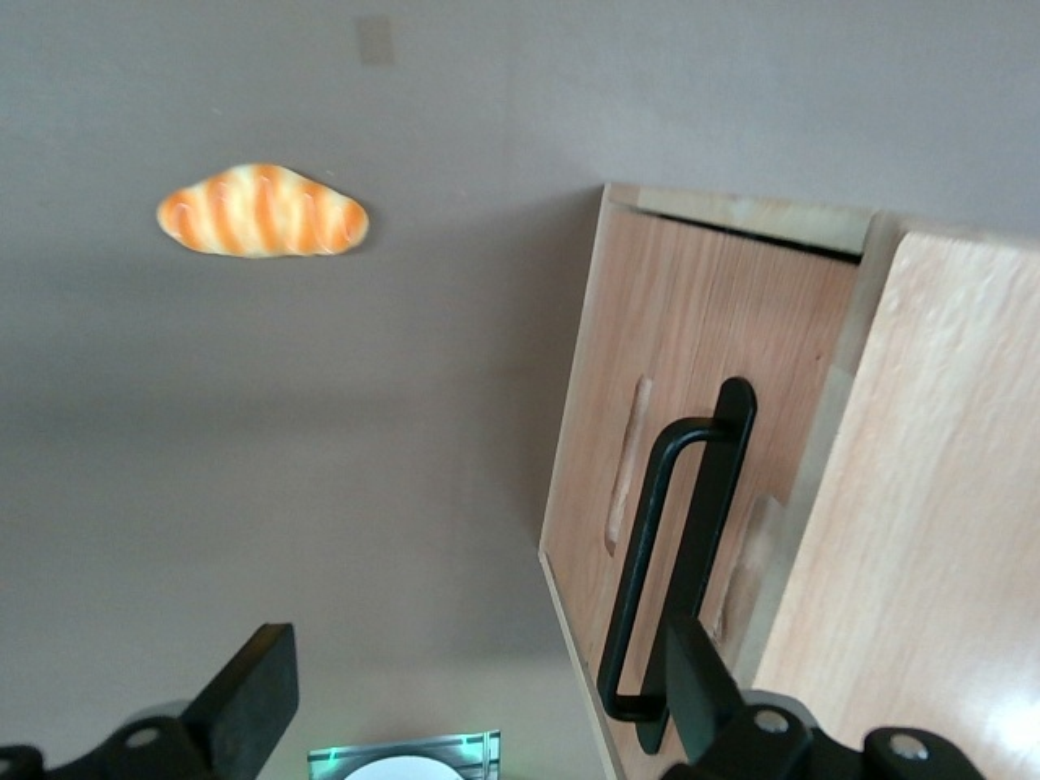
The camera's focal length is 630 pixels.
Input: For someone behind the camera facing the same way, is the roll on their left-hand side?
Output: yes
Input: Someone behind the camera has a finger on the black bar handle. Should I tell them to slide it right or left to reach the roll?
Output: left
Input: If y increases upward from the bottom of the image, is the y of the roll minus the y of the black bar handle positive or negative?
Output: positive
